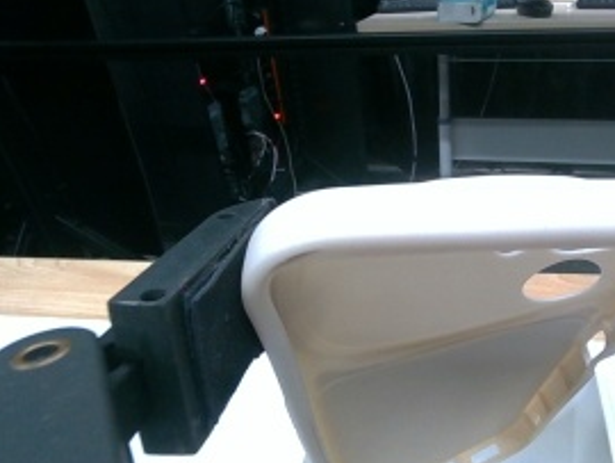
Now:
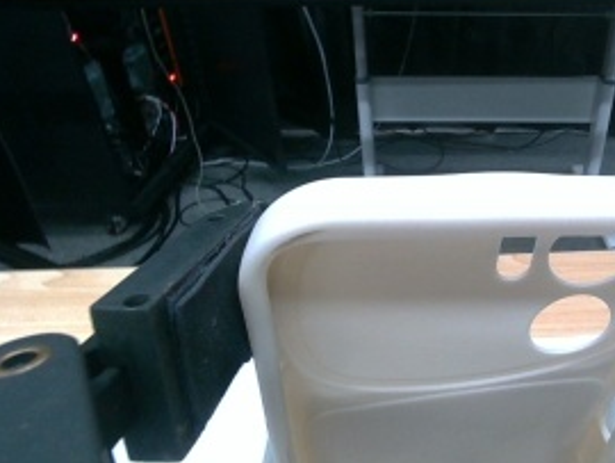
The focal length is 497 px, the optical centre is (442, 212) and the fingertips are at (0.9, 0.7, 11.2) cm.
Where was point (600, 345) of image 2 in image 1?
[586, 294]
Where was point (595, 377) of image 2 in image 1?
[580, 318]
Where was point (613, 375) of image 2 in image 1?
[597, 318]
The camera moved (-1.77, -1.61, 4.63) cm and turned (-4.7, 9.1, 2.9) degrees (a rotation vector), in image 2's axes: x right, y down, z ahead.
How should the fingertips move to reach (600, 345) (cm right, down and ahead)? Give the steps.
Match in image 1: (586, 294)
Lens distortion: small
With the camera's turn undone = (586, 294) rotated by (4.7, -9.1, -2.9) degrees = (505, 245)
Parallax in y = 245 − 345 = -100 px
Pixels from centre = 245 − 212 = 33 px
Depth = (focal length × move down − pixels from centre × move ahead) / parallax = (497 × (-1.61) − 33 × 4.63) / (-100) = (-800.17 − 152.79) / (-100) = -952.96 / (-100) = 9.5 cm
Right of the camera = (x − centre x) × depth / focal length = (600 − 442) × 9.5 / 497 = 3.0 cm
Down from the camera = (y − centre y) × depth / focal length = (345 − 212) × 9.5 / 497 = 2.5 cm
Offset = (right, down, depth) − fingertips = (3.0, 2.5, 9.5) − (0.9, 0.7, 11.2) = (2.1, 1.8, -1.7) cm
Would closing now pinch that exact spot? maybe
